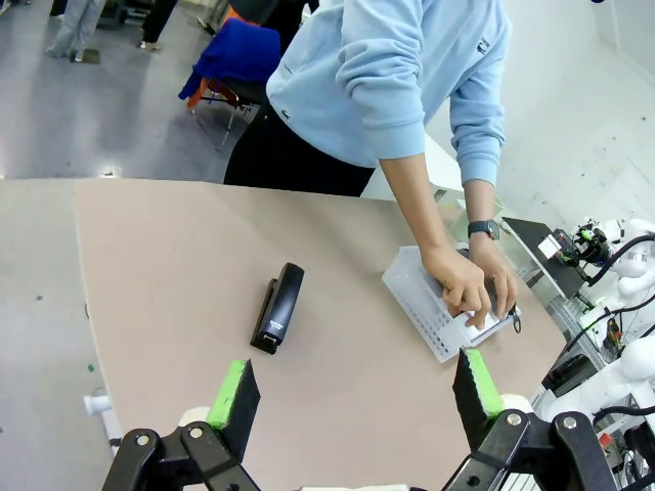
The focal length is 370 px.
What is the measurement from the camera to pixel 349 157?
81.7 cm

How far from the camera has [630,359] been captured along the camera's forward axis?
68.2cm

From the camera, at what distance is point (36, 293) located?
1008 millimetres

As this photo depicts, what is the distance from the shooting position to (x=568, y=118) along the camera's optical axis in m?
2.617

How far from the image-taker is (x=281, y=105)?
73.9 cm

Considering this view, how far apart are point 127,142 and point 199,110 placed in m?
0.845

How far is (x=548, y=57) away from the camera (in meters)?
2.283

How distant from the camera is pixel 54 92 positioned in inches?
69.88

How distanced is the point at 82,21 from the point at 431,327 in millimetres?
2939

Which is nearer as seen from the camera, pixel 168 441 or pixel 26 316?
pixel 168 441

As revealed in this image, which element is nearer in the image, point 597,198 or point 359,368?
point 359,368

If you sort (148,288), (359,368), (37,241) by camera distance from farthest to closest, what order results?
(37,241), (359,368), (148,288)

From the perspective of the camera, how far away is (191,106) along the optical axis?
253.7cm

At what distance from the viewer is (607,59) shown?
2.256m

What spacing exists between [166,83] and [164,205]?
8.741 ft

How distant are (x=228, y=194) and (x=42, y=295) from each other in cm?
96.0

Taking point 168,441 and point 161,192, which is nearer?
point 168,441

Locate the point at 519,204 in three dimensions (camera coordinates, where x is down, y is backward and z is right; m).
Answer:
(-0.423, -3.032, 1.734)

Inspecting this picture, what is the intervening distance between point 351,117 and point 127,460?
2.430 feet

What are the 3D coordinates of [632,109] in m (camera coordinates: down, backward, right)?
(-1.183, -2.176, 2.564)

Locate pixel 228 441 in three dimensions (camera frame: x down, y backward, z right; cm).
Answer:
(5.7, -9.7, -2.9)

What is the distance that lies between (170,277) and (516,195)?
3.277m

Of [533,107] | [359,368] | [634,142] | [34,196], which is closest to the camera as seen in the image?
[359,368]
